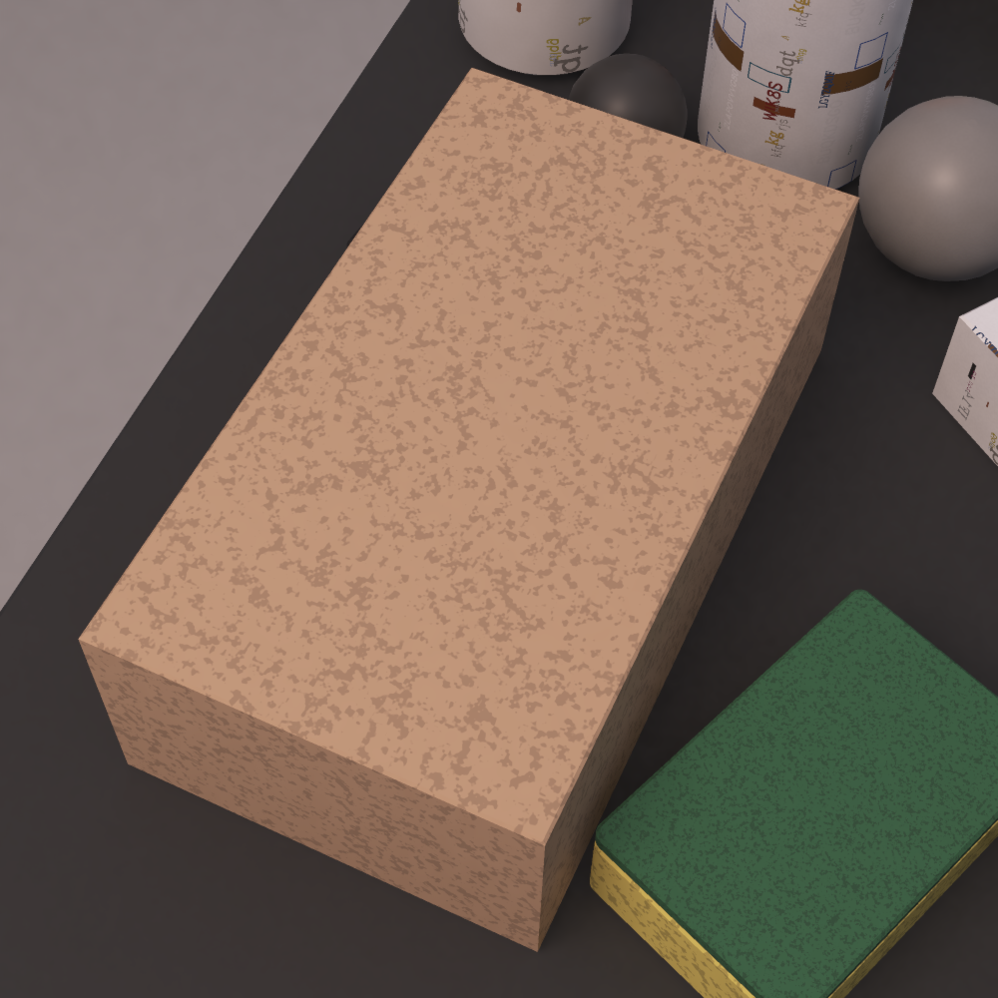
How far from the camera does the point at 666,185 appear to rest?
49.4 cm

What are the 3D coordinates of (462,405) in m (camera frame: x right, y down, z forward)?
(-0.009, -0.024, 0.452)

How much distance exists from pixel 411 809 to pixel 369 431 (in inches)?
3.87

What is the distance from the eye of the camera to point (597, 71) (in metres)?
0.567

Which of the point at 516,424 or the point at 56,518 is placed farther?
the point at 56,518

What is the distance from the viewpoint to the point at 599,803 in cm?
45.0

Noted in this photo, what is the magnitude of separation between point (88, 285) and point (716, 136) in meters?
1.208

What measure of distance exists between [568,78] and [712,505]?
23.3cm

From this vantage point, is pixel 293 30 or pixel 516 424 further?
pixel 293 30

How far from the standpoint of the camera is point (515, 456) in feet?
1.454

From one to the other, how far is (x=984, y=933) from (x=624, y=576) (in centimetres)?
13.3

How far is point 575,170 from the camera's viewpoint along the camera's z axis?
497 millimetres

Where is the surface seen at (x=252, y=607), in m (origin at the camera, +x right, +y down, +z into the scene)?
(-0.058, 0.026, 0.419)

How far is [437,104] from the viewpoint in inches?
24.02

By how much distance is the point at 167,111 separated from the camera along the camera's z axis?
5.969ft

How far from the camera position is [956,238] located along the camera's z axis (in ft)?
1.737

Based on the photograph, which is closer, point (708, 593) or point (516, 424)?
point (516, 424)
